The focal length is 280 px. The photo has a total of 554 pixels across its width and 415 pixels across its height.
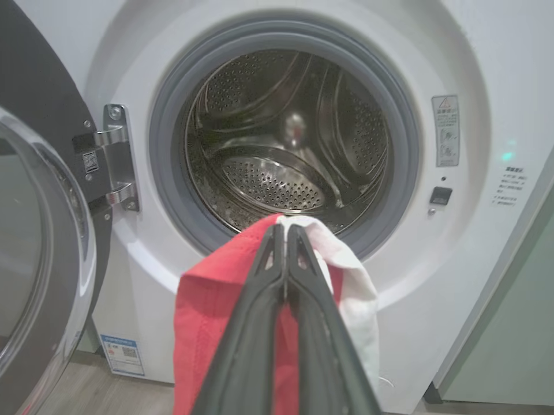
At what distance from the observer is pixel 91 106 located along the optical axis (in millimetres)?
339

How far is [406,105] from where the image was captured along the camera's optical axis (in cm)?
29.7

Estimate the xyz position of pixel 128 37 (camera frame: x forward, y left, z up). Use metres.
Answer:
(0.302, 0.158, 0.182)

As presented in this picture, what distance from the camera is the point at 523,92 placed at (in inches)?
10.33

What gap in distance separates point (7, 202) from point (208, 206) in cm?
27.8

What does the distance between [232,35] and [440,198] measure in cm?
30.6

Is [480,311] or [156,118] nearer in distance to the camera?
[156,118]

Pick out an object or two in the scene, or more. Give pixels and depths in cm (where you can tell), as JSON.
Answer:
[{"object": "clothes", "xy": [209, 312]}, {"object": "steel drum", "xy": [284, 138], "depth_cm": 67.8}]

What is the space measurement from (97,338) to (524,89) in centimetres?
74.1

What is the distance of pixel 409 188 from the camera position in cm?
34.3

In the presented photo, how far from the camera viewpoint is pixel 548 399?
494mm

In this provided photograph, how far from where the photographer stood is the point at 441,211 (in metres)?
0.351

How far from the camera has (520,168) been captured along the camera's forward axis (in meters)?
0.296

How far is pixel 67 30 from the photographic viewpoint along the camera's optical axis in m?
0.294

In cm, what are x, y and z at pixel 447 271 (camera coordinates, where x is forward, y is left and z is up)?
(37.0, -23.0, -8.7)

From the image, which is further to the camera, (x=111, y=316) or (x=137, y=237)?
(x=111, y=316)

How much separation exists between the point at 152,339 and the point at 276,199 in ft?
1.334
